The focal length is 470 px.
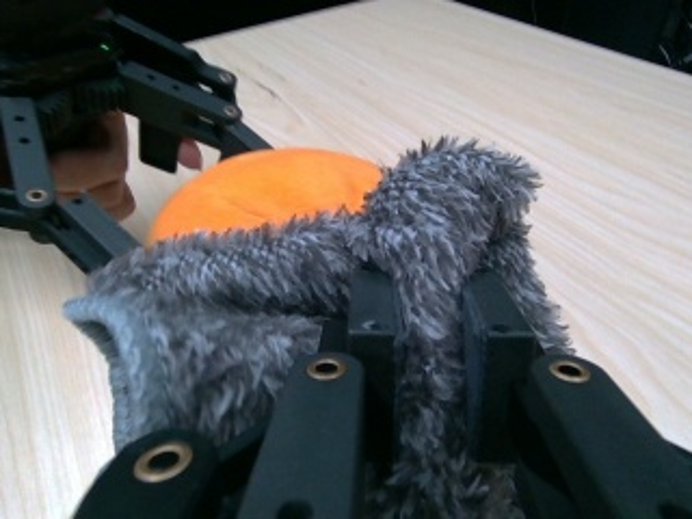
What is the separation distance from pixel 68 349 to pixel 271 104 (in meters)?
0.276

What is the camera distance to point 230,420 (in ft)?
0.278

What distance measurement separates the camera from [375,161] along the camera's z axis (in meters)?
0.355

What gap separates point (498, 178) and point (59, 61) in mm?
186

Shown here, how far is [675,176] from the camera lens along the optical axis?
0.317 m

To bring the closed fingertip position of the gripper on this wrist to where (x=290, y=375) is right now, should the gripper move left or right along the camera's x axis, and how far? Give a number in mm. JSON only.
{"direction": "left", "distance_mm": 23}

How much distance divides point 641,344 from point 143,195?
1.054 ft

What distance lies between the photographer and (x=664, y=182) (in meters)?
0.312

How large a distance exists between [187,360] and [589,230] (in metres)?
0.268

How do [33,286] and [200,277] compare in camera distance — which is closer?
[200,277]

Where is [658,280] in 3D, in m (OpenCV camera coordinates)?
(0.173, 0.011, 0.248)

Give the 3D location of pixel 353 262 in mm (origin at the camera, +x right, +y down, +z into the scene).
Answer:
(2, 1, 90)

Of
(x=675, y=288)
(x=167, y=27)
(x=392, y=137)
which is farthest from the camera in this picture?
(x=167, y=27)

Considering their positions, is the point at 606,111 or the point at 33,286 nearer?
the point at 33,286

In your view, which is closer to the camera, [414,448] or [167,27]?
[414,448]

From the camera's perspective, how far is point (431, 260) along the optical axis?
8.5 centimetres

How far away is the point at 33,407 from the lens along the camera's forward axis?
0.220m

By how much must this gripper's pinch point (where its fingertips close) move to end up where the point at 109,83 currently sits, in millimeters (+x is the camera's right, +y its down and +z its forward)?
(-120, -87, 101)

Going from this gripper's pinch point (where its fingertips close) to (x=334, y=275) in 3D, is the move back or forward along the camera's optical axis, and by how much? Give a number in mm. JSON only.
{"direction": "back", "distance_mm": 21}

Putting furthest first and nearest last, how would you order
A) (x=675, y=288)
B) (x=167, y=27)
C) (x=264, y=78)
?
1. (x=167, y=27)
2. (x=264, y=78)
3. (x=675, y=288)

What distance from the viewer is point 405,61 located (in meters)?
0.494

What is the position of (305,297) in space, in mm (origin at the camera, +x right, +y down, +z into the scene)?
(-8, 7, 92)

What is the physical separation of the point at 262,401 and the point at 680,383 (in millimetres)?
205

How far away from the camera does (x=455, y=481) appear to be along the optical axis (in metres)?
0.080

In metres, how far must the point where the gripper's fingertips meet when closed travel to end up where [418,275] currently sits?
0.028

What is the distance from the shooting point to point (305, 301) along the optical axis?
9.3cm

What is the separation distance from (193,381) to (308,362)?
0.025m
